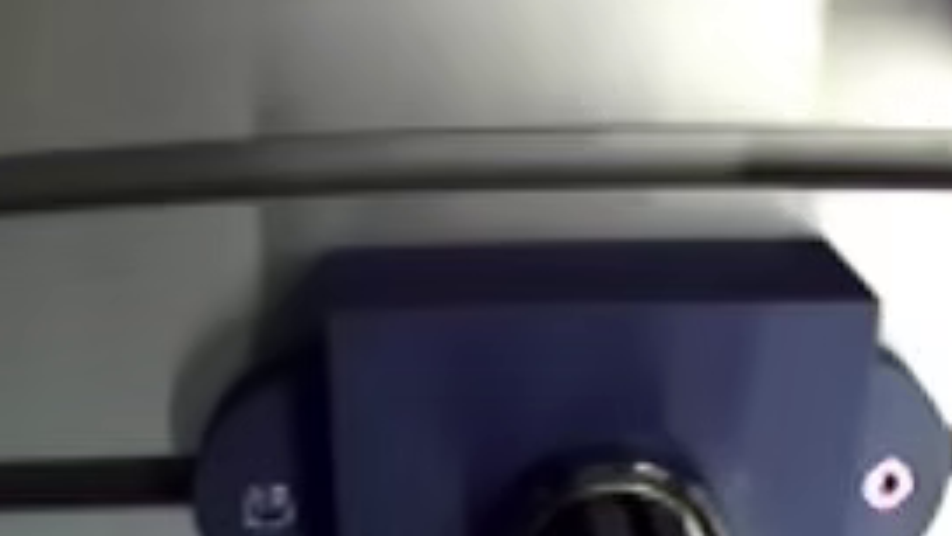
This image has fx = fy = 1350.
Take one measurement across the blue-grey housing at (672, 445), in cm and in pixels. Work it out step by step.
Physical span ≈ 11.7 cm
Edge pixels: (193, 493), (938, 419)
Apparent span = √((938 − 193)² + (493 − 419)²) = 749 px
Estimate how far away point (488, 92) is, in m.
0.183
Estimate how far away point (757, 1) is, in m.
0.178
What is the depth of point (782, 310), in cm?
17.5
